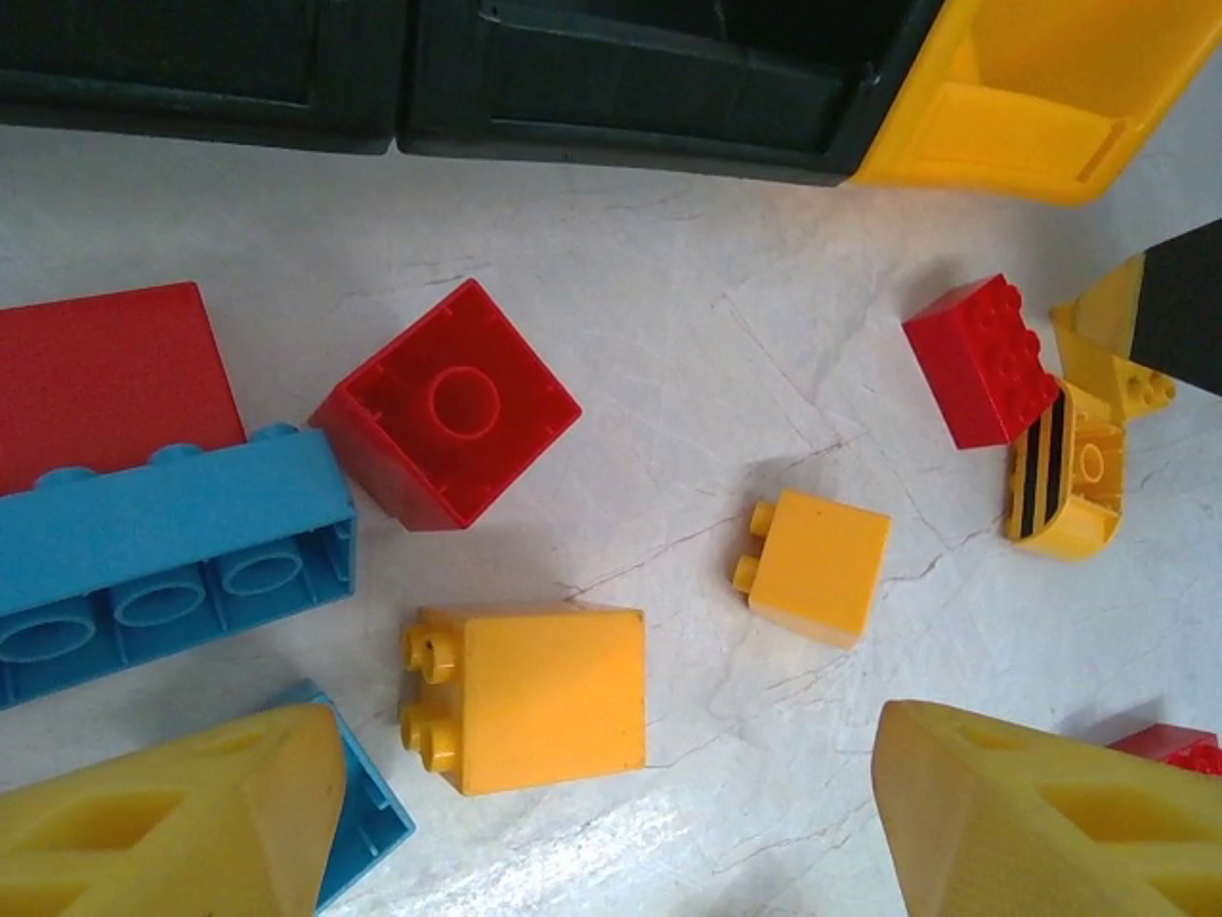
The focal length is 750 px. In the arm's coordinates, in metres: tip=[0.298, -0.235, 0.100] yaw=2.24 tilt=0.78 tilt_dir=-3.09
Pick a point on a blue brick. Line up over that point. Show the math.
Blue brick: pixel (170, 554)
Spot straight below the gripper: (467, 694)
Error right in the picture ~ -0.048 m
Error up in the picture ~ 0.024 m
Picture right, in the arm's axes = (cos(yaw), sin(yaw)) = (cos(2.24), sin(2.24)) = (-0.620, 0.784)
Picture up, in the arm's axes = (-sin(yaw), cos(yaw)) = (-0.784, -0.620)
Move = error right * picture right + error up * picture up = -0.048 * (-0.620, 0.784) + 0.024 * (-0.784, -0.620) = (0.011, -0.053) m
New position = tip + move = (0.298, -0.235) + (0.011, -0.053) = (0.309, -0.288) m
Length of the move = sqrt(0.011**2 + (-0.053)**2) = 0.054 m
Lined up before moving (within 0.02 m)? 0.054 >= 0.02, so no
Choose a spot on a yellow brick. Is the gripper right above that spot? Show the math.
Yellow brick: pixel (524, 696)
Spot straight below the gripper: (467, 694)
Error right in the picture ~ 0.012 m
Error up in the picture ~ -0.001 m
Picture right, in the arm's axes = (cos(yaw), sin(yaw)) = (cos(2.24), sin(2.24)) = (-0.620, 0.784)
Picture up, in the arm's axes = (-sin(yaw), cos(yaw)) = (-0.784, -0.620)
Move = error right * picture right + error up * picture up = 0.012 * (-0.620, 0.784) + (-0.001) * (-0.784, -0.620) = (-0.007, 0.010) m
New position = tip + move = (0.298, -0.235) + (-0.007, 0.010) = (0.291, -0.225) m
Length of the move = sqrt((-0.007)**2 + 0.010**2) = 0.012 m
Lined up (within 0.02 m)? 0.012 < 0.02, so yes
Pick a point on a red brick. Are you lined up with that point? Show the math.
Red brick: pixel (445, 404)
Spot straight below the gripper: (467, 694)
Error right in the picture ~ -0.008 m
Error up in the picture ~ 0.051 m
Picture right, in the arm's axes = (cos(yaw), sin(yaw)) = (cos(2.24), sin(2.24)) = (-0.620, 0.784)
Picture up, in the arm's axes = (-sin(yaw), cos(yaw)) = (-0.784, -0.620)
Move = error right * picture right + error up * picture up = -0.008 * (-0.620, 0.784) + 0.051 * (-0.784, -0.620) = (-0.035, -0.038) m
New position = tip + move = (0.298, -0.235) + (-0.035, -0.038) = (0.263, -0.273) m
Length of the move = sqrt((-0.035)**2 + (-0.038)**2) = 0.052 m
Lined up (within 0.02 m)? 0.052 >= 0.02, so no
